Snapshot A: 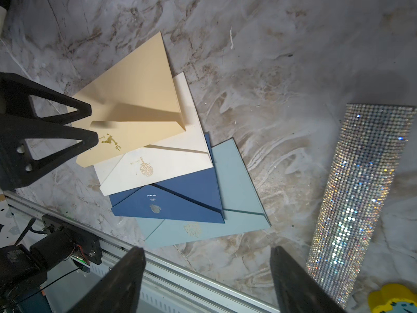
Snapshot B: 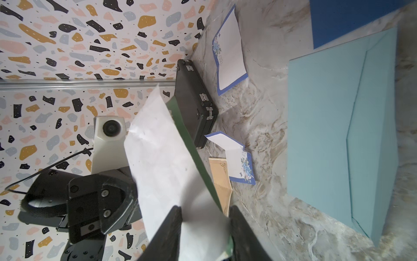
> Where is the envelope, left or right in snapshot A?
Left
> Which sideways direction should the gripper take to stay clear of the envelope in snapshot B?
Left
